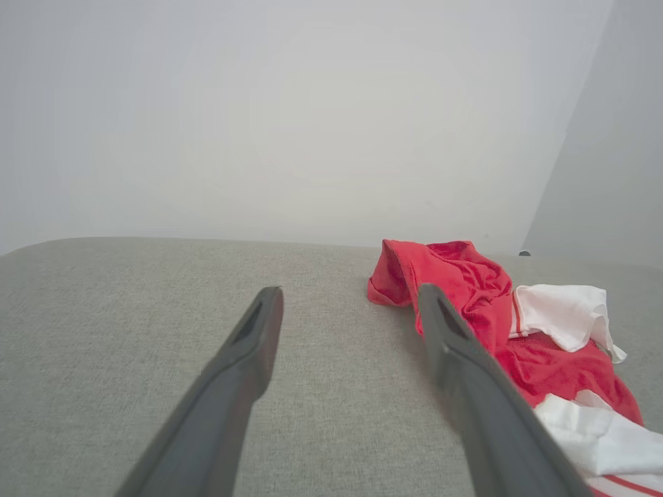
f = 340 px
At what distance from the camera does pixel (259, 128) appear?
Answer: 585 mm.
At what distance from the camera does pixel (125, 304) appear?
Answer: 341 mm.
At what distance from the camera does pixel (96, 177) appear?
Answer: 574 mm.
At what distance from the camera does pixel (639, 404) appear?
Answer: 238 mm.
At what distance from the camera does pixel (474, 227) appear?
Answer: 753 mm.
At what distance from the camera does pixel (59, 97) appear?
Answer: 511 mm.
